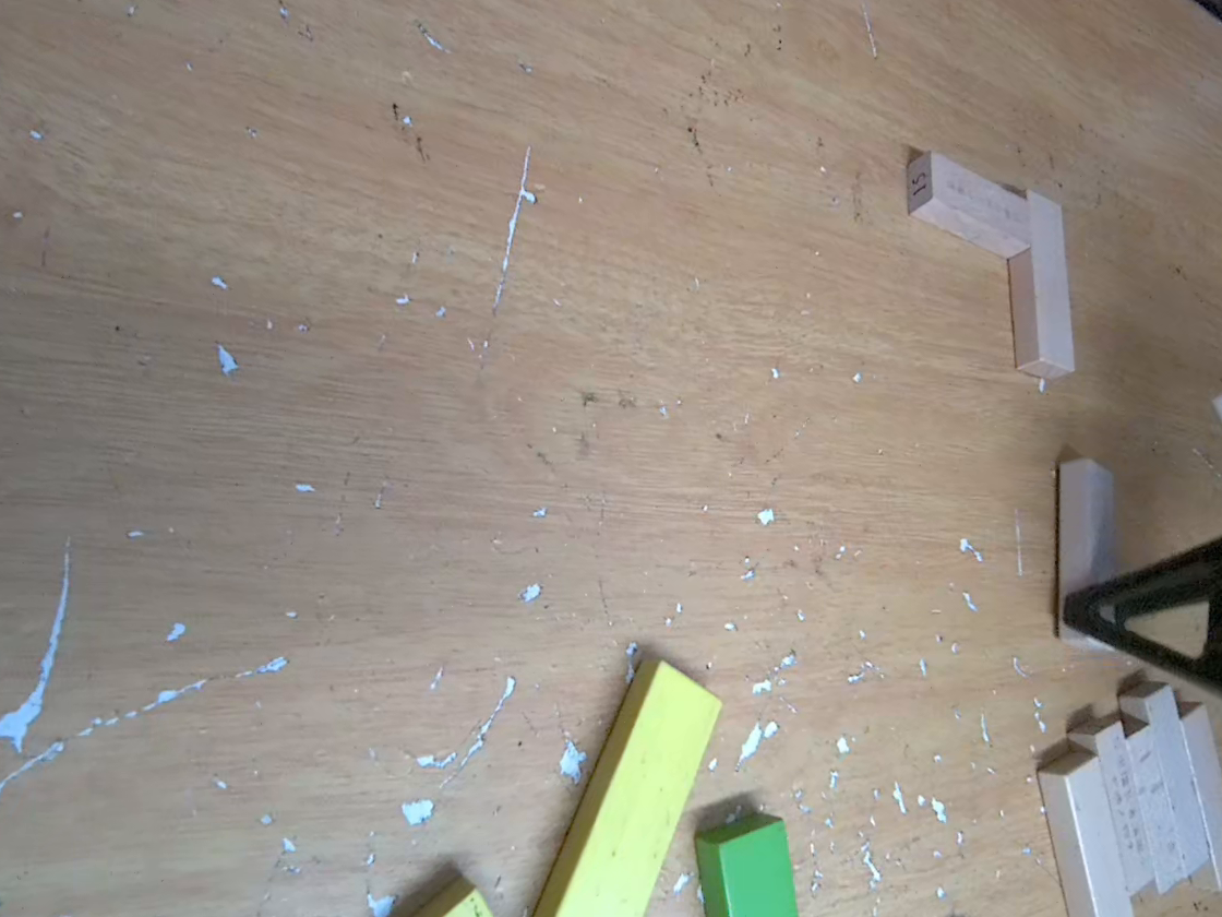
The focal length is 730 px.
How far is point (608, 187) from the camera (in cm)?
27.3
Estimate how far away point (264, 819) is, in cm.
19.5
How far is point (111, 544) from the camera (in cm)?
18.6
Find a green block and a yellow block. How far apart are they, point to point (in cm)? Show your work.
Green block: pixel (745, 865), depth ≈ 25.0 cm
Yellow block: pixel (608, 869), depth ≈ 22.7 cm
Gap in the image plane ≈ 4.7 cm
Depth gap = 25.0 − 22.7 = 2.3 cm
Distance = √(gap in the image plane² + depth gap²) = √(4.7² + 2.3²) = 5.2 cm
